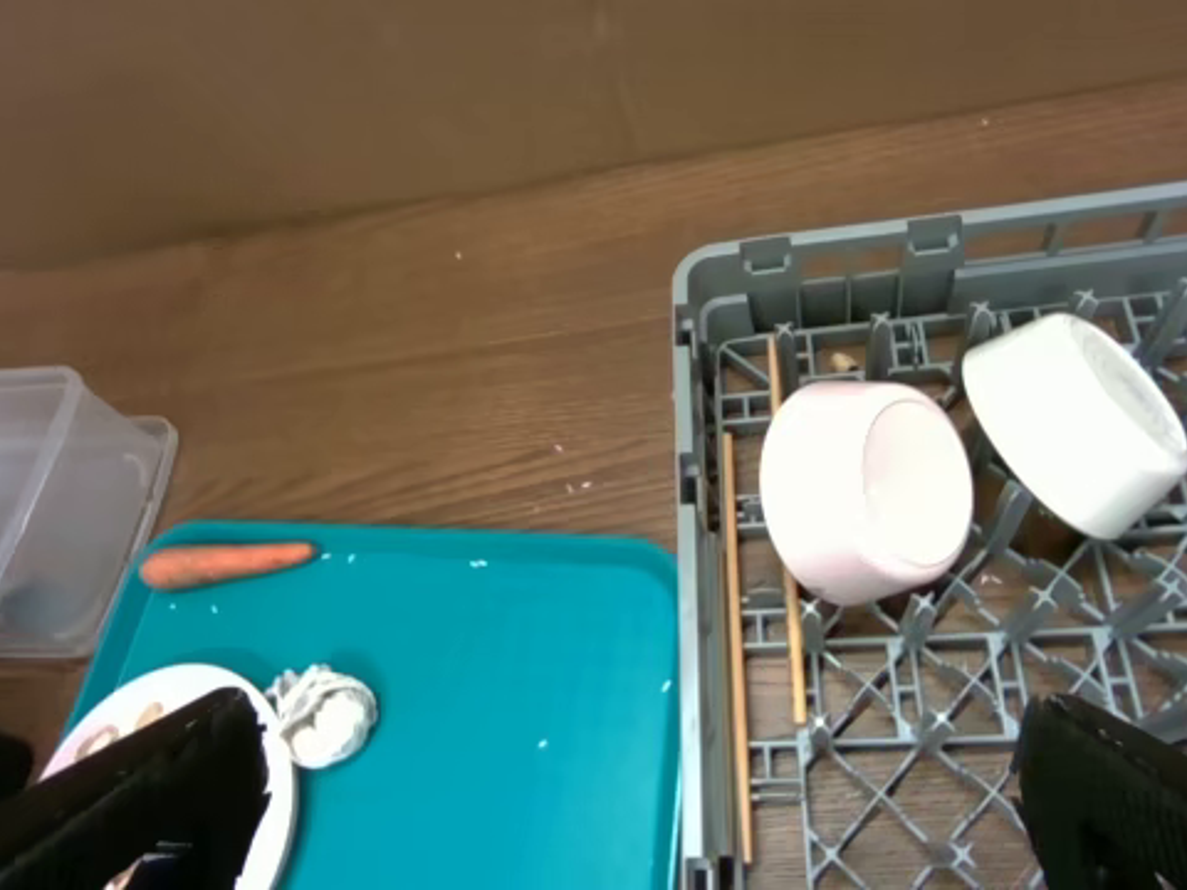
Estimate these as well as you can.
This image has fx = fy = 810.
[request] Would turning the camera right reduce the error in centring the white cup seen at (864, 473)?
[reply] yes
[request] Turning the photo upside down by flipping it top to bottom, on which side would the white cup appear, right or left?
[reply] right
